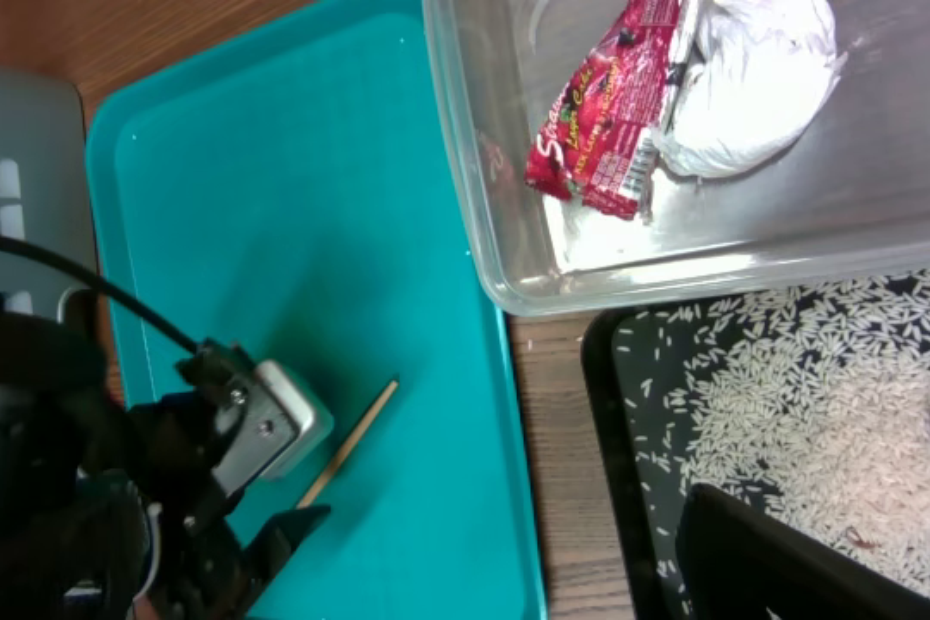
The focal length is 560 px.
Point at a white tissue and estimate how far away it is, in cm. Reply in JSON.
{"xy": [755, 93], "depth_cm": 22.3}
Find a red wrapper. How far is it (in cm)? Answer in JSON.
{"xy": [591, 157], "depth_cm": 27.1}
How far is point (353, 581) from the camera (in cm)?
37.3
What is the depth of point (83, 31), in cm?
44.3
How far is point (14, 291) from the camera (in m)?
0.398
